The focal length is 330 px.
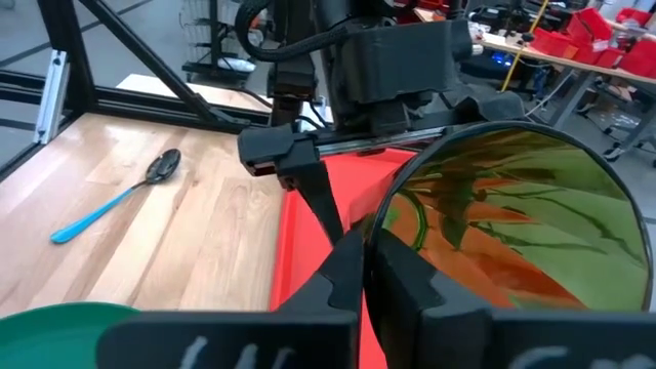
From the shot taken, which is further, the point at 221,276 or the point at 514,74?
the point at 514,74

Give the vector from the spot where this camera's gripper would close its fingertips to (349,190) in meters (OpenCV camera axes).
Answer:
(0.021, -0.011, 0.451)

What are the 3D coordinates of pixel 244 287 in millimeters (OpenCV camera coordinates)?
(-100, 119, 385)

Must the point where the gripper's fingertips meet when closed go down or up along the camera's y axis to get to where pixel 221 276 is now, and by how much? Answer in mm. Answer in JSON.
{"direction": "down", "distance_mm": 89}

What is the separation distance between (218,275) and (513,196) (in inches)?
13.38

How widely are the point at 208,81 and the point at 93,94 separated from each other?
6.964 ft

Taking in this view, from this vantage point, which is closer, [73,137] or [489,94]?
[489,94]

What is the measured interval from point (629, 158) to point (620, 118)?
71.2 cm

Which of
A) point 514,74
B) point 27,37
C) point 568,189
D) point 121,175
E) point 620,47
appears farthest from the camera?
point 514,74

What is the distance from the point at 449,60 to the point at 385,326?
0.422 ft

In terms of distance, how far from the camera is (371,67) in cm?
15.8

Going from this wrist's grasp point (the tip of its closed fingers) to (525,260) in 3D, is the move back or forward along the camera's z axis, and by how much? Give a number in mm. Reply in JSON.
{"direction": "forward", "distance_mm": 36}

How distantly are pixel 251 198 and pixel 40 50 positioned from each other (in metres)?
3.184

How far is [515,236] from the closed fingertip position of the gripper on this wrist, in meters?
0.082

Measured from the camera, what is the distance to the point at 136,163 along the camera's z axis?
51.2 centimetres

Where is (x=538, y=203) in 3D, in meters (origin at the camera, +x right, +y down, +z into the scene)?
(0.089, 0.008, 0.140)

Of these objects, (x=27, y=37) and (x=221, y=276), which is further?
(x=27, y=37)

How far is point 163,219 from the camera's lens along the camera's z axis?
1.435 ft

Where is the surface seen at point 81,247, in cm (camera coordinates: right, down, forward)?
(-29.0, 7.2, 38.3)

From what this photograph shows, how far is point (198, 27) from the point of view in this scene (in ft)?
8.266

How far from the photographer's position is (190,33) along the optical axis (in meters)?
2.539

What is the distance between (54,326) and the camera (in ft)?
0.960

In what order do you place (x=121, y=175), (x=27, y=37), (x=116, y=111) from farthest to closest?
(x=27, y=37) → (x=116, y=111) → (x=121, y=175)

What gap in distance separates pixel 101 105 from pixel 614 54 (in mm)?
2932

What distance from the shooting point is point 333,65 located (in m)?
0.203

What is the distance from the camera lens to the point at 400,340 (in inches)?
2.72

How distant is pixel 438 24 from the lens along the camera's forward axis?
0.150m
